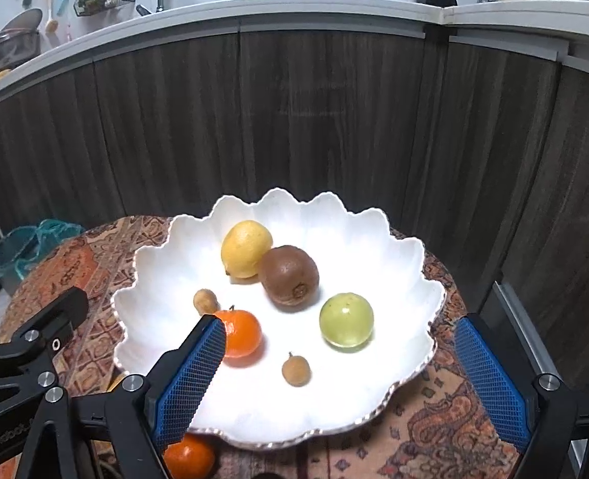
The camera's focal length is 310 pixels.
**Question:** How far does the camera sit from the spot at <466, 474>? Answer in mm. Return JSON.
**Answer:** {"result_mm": 157}

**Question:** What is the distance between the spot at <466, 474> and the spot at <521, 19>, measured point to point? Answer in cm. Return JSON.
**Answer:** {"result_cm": 49.0}

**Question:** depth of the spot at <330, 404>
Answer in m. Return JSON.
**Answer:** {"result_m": 0.221}

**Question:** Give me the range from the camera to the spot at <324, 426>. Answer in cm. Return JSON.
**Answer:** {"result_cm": 17.1}

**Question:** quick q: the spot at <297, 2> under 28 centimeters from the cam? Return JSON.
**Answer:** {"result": false}

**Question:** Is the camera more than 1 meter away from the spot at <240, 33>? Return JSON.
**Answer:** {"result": false}

